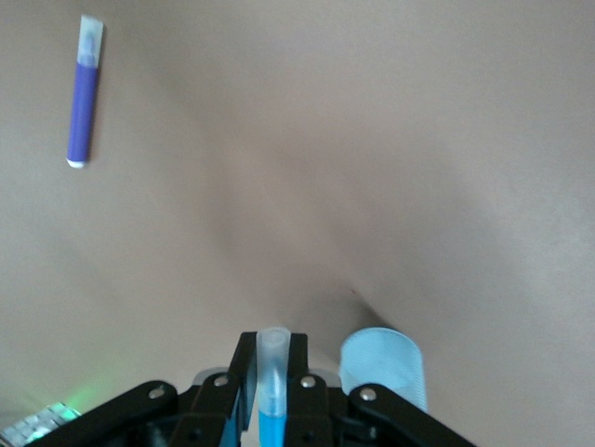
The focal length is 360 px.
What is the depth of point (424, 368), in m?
0.37
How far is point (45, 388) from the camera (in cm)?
53.3
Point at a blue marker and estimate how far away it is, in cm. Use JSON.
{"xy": [91, 28], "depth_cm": 28.5}
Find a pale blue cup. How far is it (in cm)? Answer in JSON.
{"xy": [381, 356], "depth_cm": 35.8}
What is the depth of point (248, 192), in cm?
32.4
